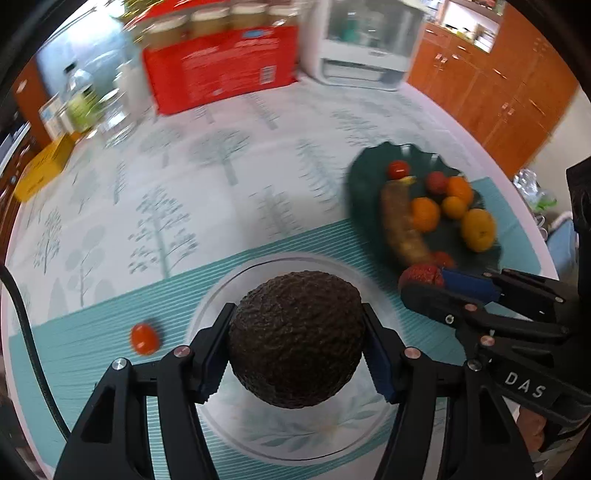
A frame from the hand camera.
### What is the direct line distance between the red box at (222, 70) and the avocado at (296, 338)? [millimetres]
My estimate is 420 millimetres.

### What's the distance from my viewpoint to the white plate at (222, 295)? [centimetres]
Roughly 19.7 centimetres.

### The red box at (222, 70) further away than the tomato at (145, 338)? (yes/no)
Yes.

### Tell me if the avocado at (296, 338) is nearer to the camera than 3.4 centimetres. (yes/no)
No.

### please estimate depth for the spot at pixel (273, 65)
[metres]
Maybe 0.324 metres.

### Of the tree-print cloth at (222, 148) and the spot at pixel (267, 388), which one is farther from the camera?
The tree-print cloth at (222, 148), by depth.

